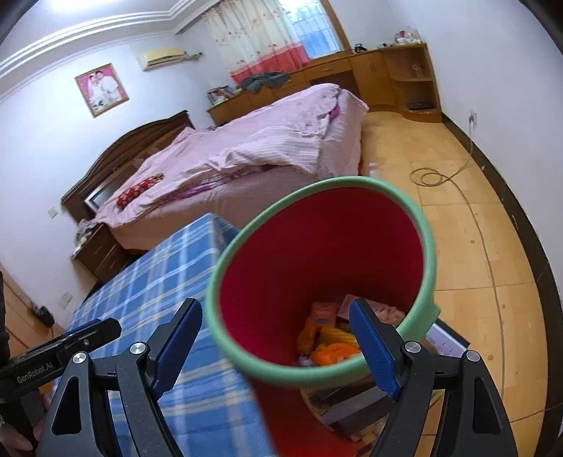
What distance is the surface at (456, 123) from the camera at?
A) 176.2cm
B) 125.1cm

B

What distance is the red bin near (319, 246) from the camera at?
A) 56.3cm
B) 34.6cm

B

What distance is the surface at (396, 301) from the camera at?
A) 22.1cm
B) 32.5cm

B

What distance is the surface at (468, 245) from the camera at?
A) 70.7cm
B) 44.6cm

A

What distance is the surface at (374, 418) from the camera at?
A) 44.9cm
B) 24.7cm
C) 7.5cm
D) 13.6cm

B

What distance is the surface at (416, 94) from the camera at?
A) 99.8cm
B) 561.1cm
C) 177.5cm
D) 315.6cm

C

